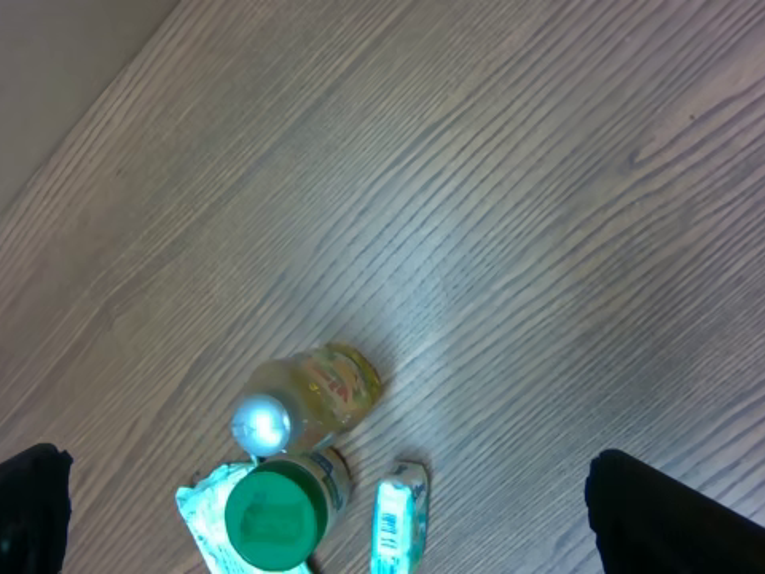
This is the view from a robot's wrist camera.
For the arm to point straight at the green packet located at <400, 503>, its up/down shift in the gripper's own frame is 204 millimeters down.
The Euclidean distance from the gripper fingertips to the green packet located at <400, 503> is 276 millimeters.
